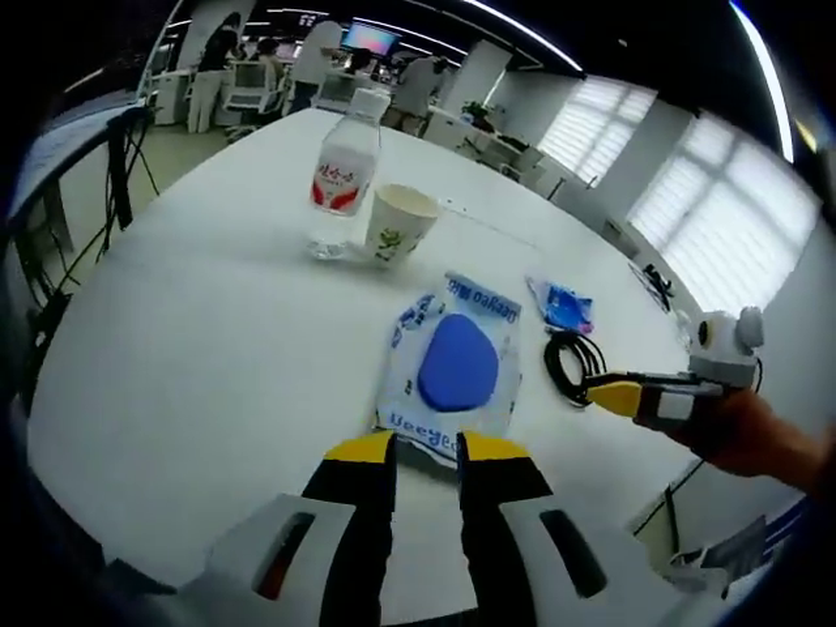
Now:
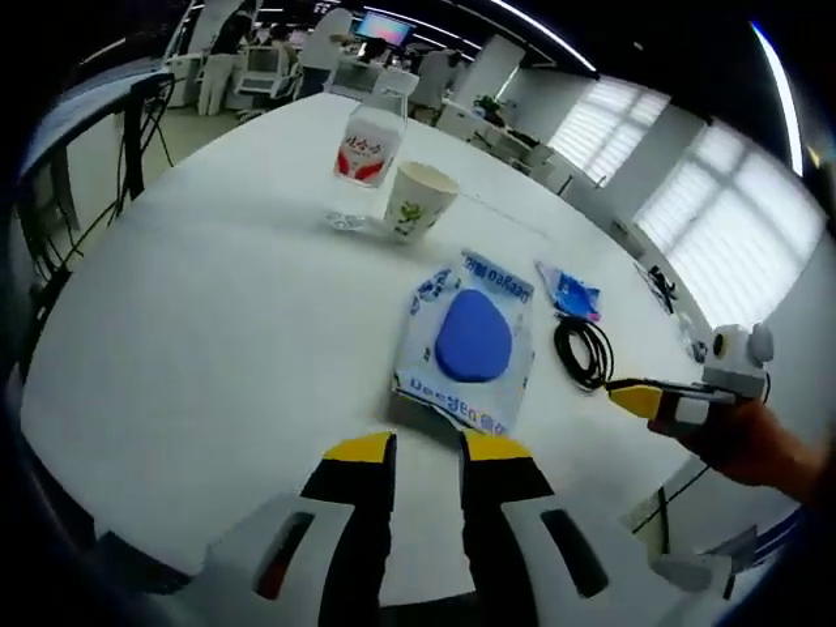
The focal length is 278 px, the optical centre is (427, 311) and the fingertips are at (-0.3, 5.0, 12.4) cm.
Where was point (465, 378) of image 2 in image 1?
[449, 407]
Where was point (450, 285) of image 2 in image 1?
[433, 311]
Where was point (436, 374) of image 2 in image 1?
[418, 406]
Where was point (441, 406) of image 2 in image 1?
[421, 442]
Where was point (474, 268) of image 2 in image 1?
[459, 291]
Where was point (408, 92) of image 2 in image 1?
[379, 114]
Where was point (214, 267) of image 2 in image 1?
[198, 304]
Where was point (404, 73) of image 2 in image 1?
[376, 94]
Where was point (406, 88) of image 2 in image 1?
[378, 110]
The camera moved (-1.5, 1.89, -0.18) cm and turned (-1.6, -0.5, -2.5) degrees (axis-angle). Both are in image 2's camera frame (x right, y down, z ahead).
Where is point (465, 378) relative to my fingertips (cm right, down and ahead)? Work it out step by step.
Match in image 1: (449, 407)
Lens distortion: too large to triangulate
Estimated depth ≈ 22.2 cm
Right of the camera ≈ 3.2 cm
Down from the camera ≈ 5.5 cm
From the fingertips = (right, down, depth) - fingertips = (3.2, 5.5, 22.2) - (-0.3, 5.0, 12.4) = (3.5, 0.5, 9.8) cm
Would closing now pinch that exact spot? no
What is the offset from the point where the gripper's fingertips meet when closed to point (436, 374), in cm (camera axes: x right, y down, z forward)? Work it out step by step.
Match in image 1: (418, 406)
Lens distortion: too large to triangulate
Estimated depth ≈ 21.3 cm
Right of the camera = (x - centre x) × depth / focal length = (436 - 427) × 21.3 / 278 = 0.7 cm
Down from the camera = (y - centre y) × depth / focal length = (374 - 311) × 21.3 / 278 = 4.8 cm
From the fingertips = (right, down, depth) - fingertips = (0.7, 4.8, 21.3) - (-0.3, 5.0, 12.4) = (1.0, -0.2, 8.9) cm
Would closing now pinch that exact spot? no
